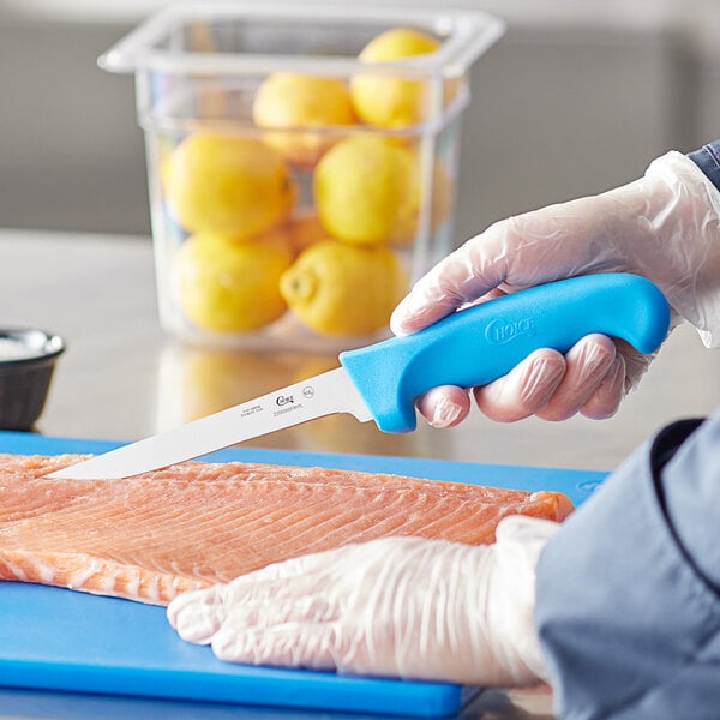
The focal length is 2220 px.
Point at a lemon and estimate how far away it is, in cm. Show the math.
Pixel: (227, 185)
Opposite edges: (163, 174), (295, 197)
Span in the image = √((295 - 163)² + (197 - 174)²) = 134 px
True span ≈ 7.8 cm
Depth = focal length × true span / span in the image = 2220 × 7.8 / 134 = 129.2 cm
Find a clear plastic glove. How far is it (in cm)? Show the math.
Pixel: (384, 610)
Opposite edges: (172, 621), (532, 603)
Span in the image = √((532 - 172)² + (621 - 603)²) = 360 px
True span ≈ 14.3 cm
Depth = focal length × true span / span in the image = 2220 × 14.3 / 360 = 88.2 cm
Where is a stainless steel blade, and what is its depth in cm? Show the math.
Pixel: (227, 427)
Opposite edges: (47, 475), (354, 389)
Span in the image = √((354 - 47)² + (475 - 389)²) = 319 px
True span ≈ 14.6 cm
Depth = focal length × true span / span in the image = 2220 × 14.6 / 319 = 101.6 cm
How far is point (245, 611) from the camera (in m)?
0.899
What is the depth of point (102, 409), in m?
1.258
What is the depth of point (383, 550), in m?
0.907
